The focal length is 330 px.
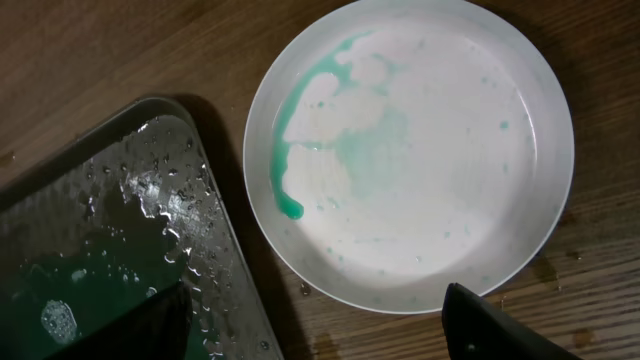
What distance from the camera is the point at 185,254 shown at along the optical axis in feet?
0.877

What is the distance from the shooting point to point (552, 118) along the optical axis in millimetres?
176

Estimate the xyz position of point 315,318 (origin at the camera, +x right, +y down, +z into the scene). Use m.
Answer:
(-0.001, 0.102, 0.236)

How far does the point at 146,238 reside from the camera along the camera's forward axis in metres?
0.280

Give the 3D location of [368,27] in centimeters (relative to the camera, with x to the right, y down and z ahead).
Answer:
(3.2, -9.5, 20.3)

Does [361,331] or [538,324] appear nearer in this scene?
[538,324]

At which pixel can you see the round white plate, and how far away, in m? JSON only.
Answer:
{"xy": [430, 171], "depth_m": 0.208}

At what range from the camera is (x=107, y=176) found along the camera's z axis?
0.958 feet

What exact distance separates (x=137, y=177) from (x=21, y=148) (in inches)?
6.26

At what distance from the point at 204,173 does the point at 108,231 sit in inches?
4.62

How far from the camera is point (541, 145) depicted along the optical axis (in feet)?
0.592

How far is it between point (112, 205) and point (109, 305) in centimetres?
9.2

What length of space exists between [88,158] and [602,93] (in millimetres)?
393

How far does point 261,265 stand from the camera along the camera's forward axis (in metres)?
0.249

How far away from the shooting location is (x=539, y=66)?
176 mm

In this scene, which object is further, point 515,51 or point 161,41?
point 161,41

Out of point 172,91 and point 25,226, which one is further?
point 25,226

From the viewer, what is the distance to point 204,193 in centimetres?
26.1
